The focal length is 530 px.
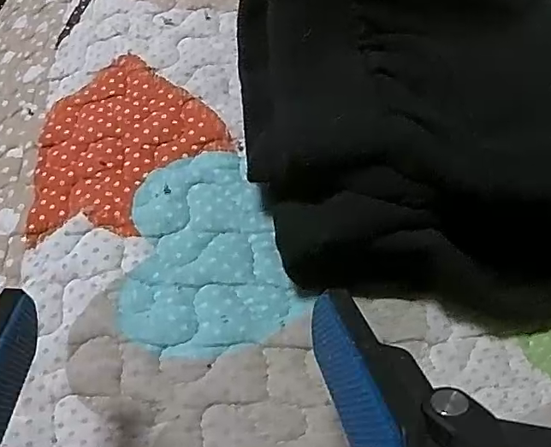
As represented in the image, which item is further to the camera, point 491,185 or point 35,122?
point 35,122

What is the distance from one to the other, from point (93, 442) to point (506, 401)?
0.144 metres

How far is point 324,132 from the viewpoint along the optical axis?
0.177m

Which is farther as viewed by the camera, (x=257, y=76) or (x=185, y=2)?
(x=185, y=2)

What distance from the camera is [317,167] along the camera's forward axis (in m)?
0.177

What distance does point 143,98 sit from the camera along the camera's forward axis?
0.225m

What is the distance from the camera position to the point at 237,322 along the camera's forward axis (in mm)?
176

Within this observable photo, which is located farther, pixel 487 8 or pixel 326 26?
pixel 487 8

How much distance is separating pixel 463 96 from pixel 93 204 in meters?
0.148

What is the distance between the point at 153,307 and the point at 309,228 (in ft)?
0.192

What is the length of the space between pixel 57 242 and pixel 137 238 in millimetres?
30

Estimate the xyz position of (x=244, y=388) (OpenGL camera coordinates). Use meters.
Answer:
(-0.009, -0.053, -0.165)

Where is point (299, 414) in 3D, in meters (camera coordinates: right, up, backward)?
(0.009, -0.062, -0.162)

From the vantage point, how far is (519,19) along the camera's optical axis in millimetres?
218

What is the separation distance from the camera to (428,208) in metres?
0.175

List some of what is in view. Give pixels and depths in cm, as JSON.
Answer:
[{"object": "heart-patterned quilt", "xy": [178, 438], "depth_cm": 15.2}]

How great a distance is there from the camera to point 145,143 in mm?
212

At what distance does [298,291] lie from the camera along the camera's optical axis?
0.186 metres
